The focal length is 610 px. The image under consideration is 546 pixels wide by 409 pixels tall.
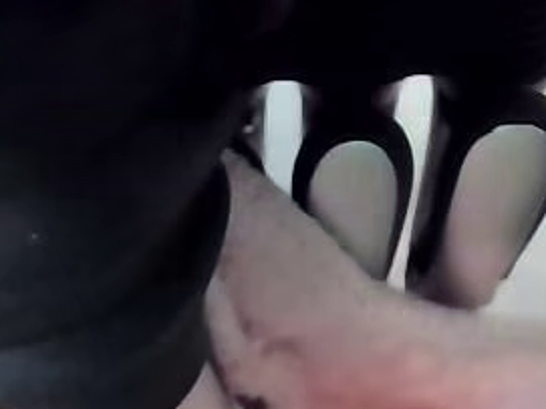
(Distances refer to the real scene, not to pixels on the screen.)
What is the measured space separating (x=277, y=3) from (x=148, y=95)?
0.018 m

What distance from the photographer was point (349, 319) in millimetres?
113

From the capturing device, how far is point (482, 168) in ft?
0.344

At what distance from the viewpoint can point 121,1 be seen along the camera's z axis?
0.052 m

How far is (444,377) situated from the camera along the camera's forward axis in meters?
0.129

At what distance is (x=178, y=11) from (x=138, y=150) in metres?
0.012

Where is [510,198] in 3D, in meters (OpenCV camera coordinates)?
(0.041, -0.001, 0.108)

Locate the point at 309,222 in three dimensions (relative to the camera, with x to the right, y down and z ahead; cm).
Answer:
(0.6, 0.3, 10.8)

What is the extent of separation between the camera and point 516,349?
14.0 cm

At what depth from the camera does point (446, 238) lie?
11.3 centimetres

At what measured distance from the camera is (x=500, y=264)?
118mm

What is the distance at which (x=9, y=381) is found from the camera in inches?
2.64

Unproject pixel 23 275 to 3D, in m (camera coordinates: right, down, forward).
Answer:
(-0.025, 0.007, 0.061)

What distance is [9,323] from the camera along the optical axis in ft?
0.216
